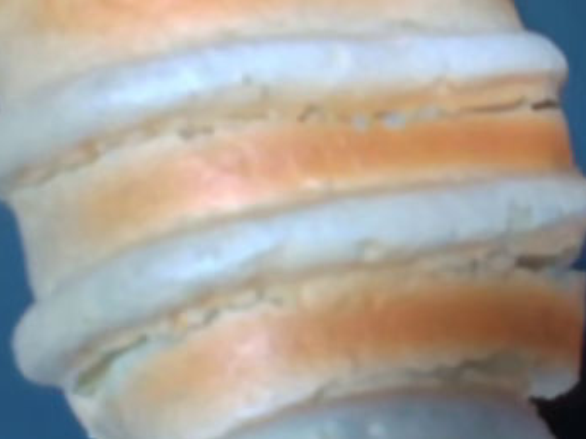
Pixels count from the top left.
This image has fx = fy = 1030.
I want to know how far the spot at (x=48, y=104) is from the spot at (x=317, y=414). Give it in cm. 3.4 cm
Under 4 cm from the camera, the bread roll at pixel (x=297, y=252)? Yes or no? No
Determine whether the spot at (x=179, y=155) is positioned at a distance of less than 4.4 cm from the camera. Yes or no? No
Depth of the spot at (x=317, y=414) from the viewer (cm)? 8.3 cm
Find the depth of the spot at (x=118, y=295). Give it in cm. 8.5 cm
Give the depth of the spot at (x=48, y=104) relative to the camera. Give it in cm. 8.8 cm
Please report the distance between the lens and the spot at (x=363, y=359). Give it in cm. 8.5 cm
